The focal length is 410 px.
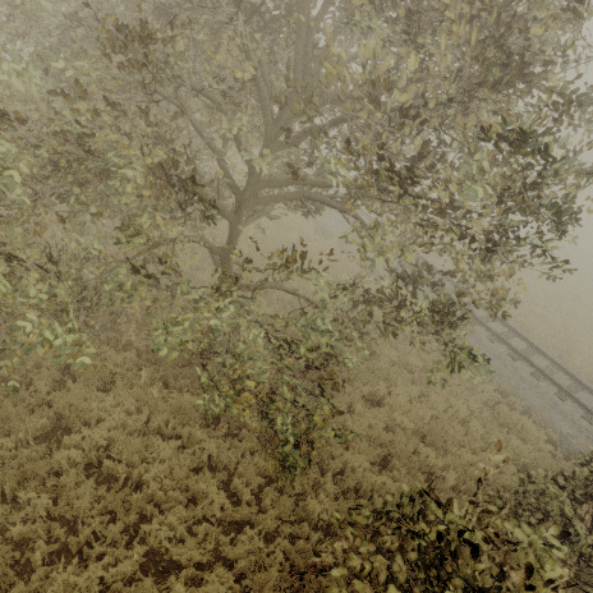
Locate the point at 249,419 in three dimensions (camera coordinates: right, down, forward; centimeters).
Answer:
(-67, 182, 589)

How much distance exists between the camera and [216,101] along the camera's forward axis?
7.11 metres

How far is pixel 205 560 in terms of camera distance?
5.65m

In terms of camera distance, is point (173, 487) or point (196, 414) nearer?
point (173, 487)

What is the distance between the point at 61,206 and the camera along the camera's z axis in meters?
12.9

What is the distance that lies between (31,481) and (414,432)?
8.10m

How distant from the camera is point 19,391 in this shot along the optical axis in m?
7.22

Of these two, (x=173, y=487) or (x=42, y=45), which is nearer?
(x=173, y=487)

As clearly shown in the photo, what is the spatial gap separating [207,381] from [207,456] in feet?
10.5

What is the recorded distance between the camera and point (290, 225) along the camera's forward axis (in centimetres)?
1830

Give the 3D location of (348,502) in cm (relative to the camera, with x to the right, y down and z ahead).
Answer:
(97, 385, 724)

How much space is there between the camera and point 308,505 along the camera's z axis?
7184mm

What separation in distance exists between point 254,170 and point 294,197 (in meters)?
0.82

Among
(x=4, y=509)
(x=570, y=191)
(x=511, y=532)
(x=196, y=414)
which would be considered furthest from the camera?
(x=196, y=414)

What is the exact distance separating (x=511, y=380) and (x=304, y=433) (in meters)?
10.2

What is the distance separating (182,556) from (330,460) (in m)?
3.52

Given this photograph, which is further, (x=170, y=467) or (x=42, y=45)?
(x=42, y=45)

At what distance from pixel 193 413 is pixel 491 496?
256 inches

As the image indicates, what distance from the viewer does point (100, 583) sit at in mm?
5502

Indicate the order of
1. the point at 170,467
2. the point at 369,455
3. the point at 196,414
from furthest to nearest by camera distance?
1. the point at 369,455
2. the point at 196,414
3. the point at 170,467

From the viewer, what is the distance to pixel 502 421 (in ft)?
38.1

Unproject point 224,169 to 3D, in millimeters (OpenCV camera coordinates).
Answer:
(-1224, -2165, 7389)

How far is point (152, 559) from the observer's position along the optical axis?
594 centimetres
